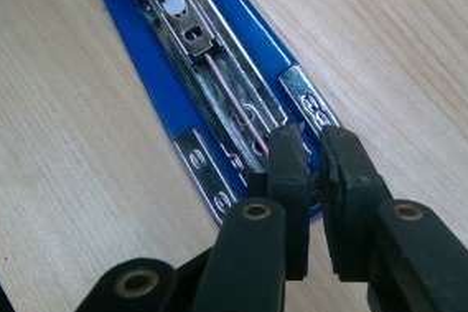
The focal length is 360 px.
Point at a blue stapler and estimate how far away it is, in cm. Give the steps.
Location: (229, 86)
Edges: (146, 87), (264, 23)
Size in pixels = √((264 - 146)² + (87 - 23)²) = 134 px
Real size ≈ 5.4 cm
Depth = focal length × real size / size in pixels = 360 × 5.4 / 134 = 14.5 cm
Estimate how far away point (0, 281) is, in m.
0.13
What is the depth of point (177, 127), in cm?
14.0
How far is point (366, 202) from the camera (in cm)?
7.3
